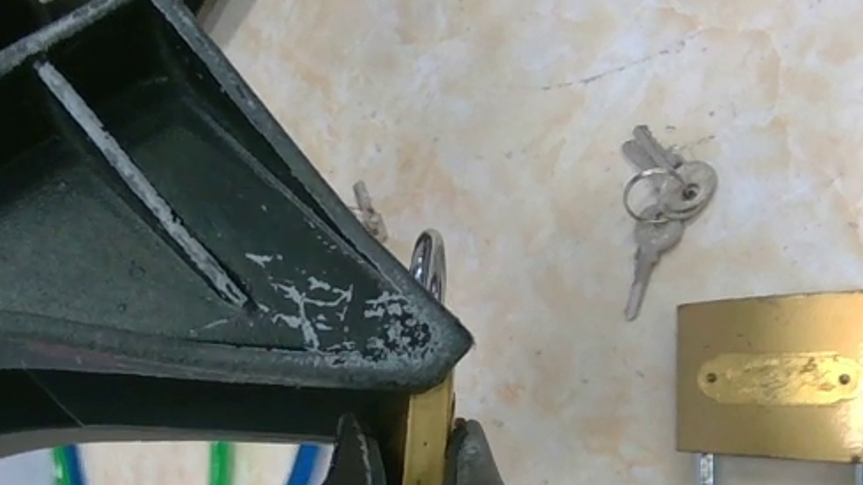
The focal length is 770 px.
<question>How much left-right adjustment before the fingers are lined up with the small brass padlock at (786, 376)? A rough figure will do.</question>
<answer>Right 4 in</answer>
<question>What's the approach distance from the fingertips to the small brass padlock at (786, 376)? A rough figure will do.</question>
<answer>Around 2 in</answer>
